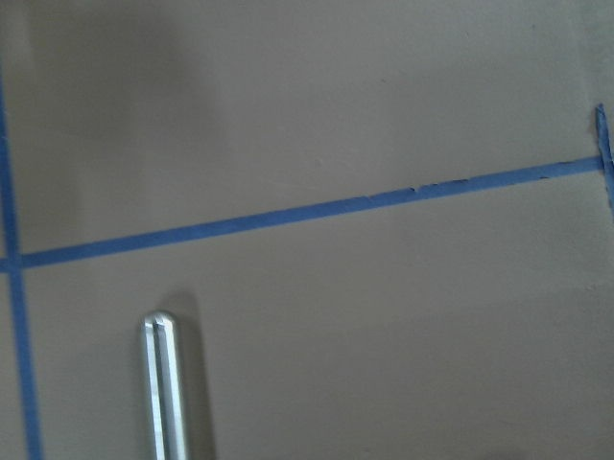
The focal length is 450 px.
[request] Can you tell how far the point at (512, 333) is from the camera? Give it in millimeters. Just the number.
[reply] 292
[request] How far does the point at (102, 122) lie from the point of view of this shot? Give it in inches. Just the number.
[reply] 11.6
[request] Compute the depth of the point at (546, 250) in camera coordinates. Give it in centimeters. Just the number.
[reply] 29.7
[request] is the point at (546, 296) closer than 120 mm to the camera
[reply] no
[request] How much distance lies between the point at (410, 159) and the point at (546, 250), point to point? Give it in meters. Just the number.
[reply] 0.109
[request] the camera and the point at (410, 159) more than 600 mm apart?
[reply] no
